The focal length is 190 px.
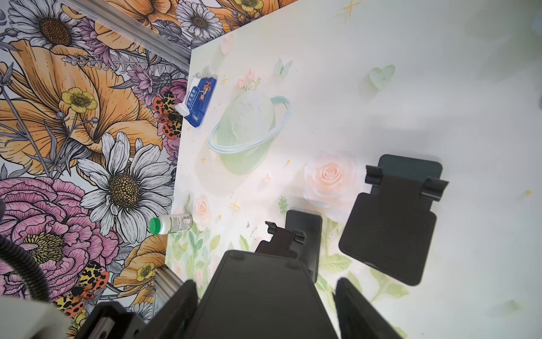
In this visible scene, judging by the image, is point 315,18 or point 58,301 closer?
point 315,18

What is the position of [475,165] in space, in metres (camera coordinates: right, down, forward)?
(0.250, -0.013, 0.225)

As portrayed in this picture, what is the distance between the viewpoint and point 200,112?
22.10 inches

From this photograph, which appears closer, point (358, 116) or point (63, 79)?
point (358, 116)

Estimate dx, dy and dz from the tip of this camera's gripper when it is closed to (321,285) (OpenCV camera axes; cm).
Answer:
(9.6, 12.6, 23.6)

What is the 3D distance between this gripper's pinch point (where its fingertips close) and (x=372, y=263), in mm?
128

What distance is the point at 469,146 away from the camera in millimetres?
229

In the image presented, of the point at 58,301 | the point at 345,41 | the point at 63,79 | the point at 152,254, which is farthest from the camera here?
the point at 152,254

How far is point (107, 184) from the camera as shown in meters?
0.560

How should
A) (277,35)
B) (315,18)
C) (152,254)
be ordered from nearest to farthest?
(315,18) < (277,35) < (152,254)

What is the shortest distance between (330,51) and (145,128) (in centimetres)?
58.2

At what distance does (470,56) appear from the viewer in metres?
0.233

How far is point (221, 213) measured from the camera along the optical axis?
0.498 m

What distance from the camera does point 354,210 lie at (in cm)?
20.6

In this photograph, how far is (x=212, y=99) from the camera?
54.6cm

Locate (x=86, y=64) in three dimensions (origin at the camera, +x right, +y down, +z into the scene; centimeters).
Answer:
(-47.1, -27.6, 49.6)

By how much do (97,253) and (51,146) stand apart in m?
0.300

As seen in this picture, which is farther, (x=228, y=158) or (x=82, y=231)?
(x=82, y=231)

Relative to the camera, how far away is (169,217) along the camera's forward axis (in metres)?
0.529

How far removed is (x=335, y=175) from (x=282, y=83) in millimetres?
214

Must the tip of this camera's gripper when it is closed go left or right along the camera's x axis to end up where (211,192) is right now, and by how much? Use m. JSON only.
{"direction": "left", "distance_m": 0.155}

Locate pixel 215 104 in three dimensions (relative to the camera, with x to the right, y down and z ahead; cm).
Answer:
(-14.4, -19.1, 53.8)

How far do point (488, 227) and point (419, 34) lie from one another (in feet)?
0.812

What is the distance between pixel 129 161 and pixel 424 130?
2.382 ft

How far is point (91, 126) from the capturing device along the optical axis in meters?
0.517

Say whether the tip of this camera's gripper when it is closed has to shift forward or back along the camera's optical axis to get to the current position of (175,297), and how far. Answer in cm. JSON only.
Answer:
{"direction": "back", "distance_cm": 2.0}

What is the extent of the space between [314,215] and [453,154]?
0.200 meters
